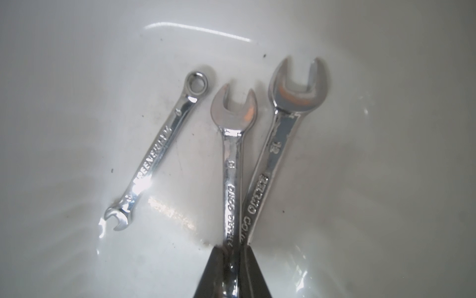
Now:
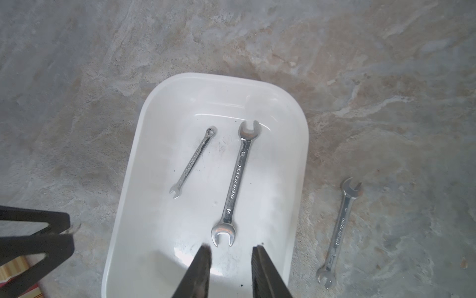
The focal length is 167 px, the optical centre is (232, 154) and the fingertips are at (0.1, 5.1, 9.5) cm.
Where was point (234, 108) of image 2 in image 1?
[263, 19]
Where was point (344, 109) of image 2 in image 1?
out of view
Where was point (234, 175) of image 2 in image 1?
[248, 197]
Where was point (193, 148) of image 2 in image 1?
[155, 120]
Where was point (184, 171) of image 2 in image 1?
[135, 175]
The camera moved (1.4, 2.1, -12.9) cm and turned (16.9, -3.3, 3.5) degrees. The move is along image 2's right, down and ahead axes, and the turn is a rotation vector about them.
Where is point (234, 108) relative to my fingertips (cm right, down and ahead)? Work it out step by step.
Match in image 1: (263, 19)
Lens distortion: small
Without the rotation = (263, 19) rotated by (-16.9, 3.3, -3.5) degrees = (261, 84)
Parallax in x = 261 - 234 = 27 px
Pixels from centre = 261 - 232 = 29 px
Depth = (focal length * move right - pixels from centre * move ahead) / parallax = (167 * 1.4 - 29 * (-12.9)) / 27 = (233.8 - (-374.1)) / 27 = 607.9 / 27 = 22.5 cm
Right of the camera ≈ 0.3 cm
Down from the camera ≈ -5.8 cm
From the fingertips = (right, down, depth) - fingertips = (0.3, -5.8, 22.5) - (0.1, 5.1, 9.5) = (0.2, -10.9, 13.0) cm
Between the fingers? no
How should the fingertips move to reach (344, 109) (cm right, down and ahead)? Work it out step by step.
Match in image 1: out of view, so can't triangulate
Estimated depth ≈ 21.2 cm
Right of the camera ≈ 14.3 cm
Down from the camera ≈ -5.3 cm
From the fingertips = (right, down, depth) - fingertips = (14.3, -5.3, 21.2) - (0.1, 5.1, 9.5) = (14.2, -10.4, 11.7) cm
Between the fingers? no
